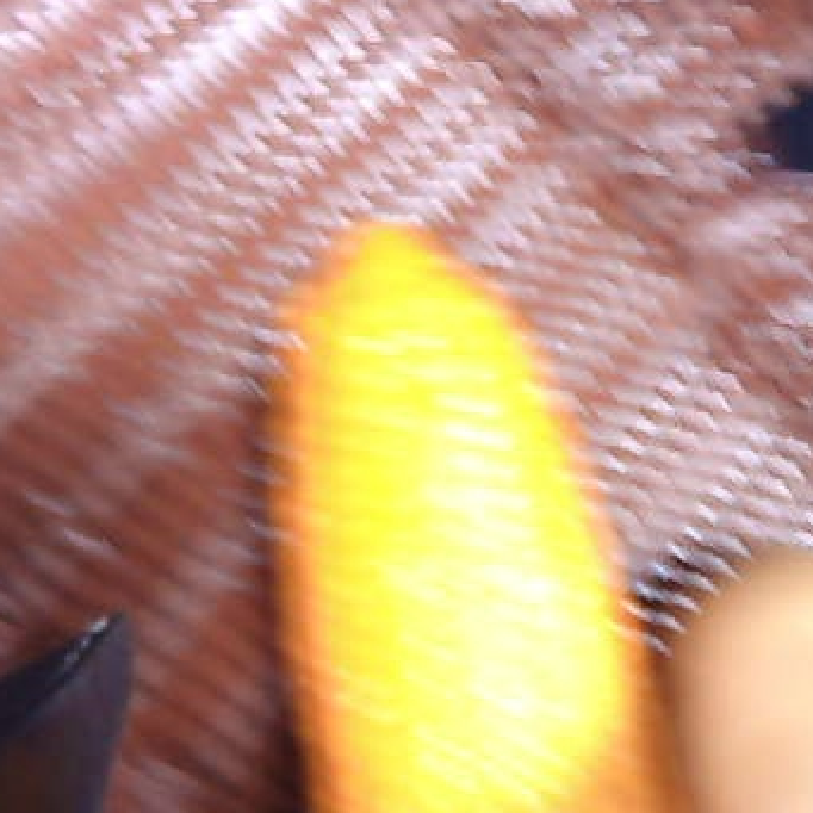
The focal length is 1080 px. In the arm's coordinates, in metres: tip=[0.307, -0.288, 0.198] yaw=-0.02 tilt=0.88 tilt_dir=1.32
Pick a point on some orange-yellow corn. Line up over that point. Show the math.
Orange-yellow corn: pixel (470, 675)
Where the gripper would land: (418, 742)
Gap right in the image ≈ 0.008 m
Gap up in the image ≈ 0.010 m
Image right, in the arm's axes = (cos(yaw), sin(yaw)) = (cos(-0.02), sin(-0.02)) = (1.000, -0.020)
Image up, in the arm's axes = (-sin(yaw), cos(yaw)) = (0.020, 1.000)
Move = gap right * image right + gap up * image up = 0.008 * (1.000, -0.020) + 0.010 * (0.020, 1.000) = (0.008, 0.010) m
Goal = tip + move = (0.307, -0.288) + (0.008, 0.010) = (0.315, -0.278) m
Length of the move = sqrt(0.008^2 + 0.010^2) = 0.013 m
Lined up before the move (within 0.02 m)? 0.013 < 0.02, so yes
